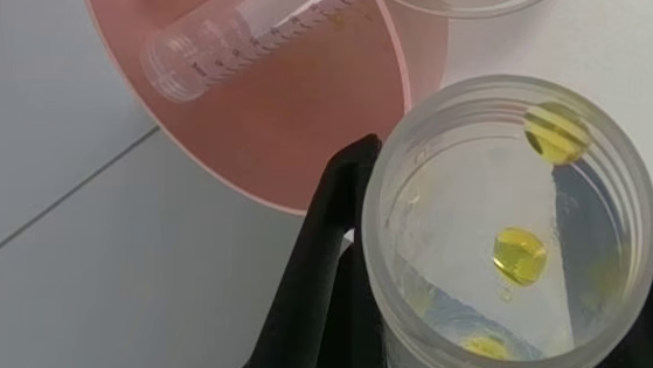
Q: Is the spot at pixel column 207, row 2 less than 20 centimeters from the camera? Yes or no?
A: No
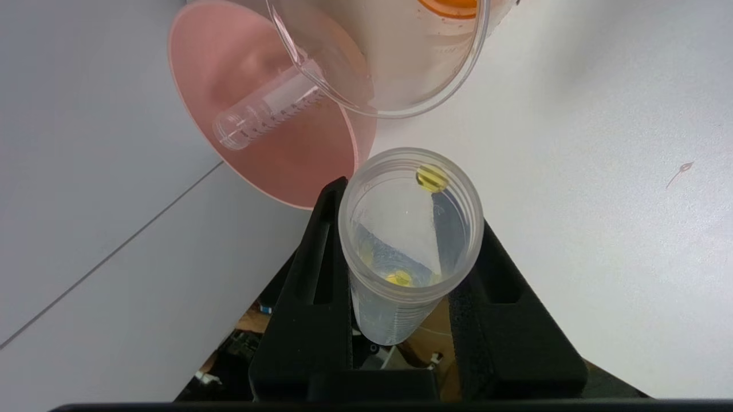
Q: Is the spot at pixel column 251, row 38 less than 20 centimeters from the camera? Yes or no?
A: No
